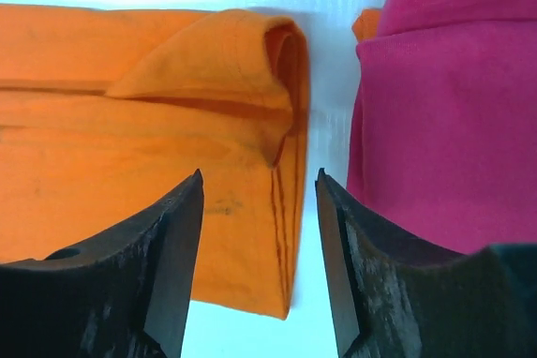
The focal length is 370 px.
> Fingertips: closer than 6.1 inches to the orange cloth at (99, 107)? Yes or no?
yes
